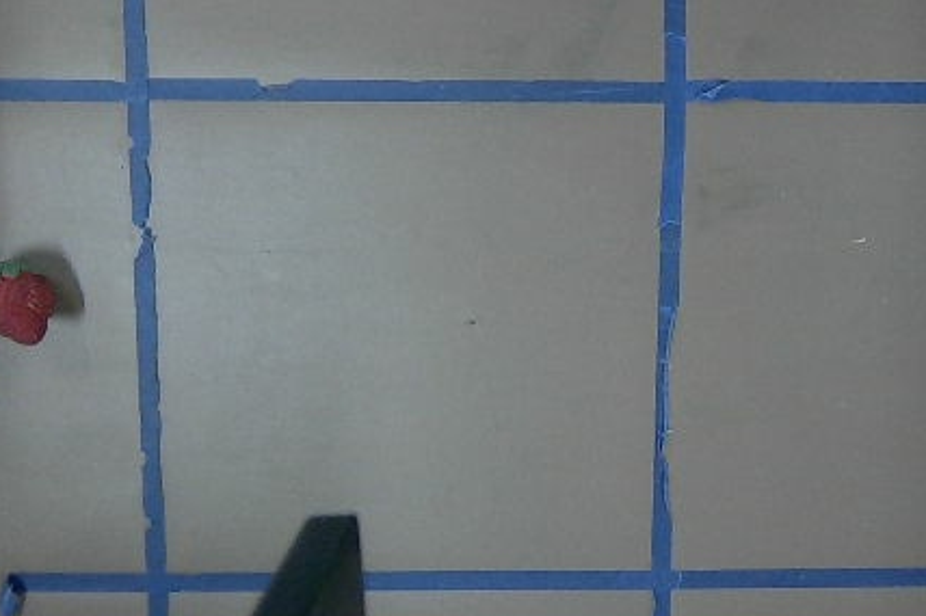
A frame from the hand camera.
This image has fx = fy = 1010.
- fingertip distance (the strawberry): 15 in
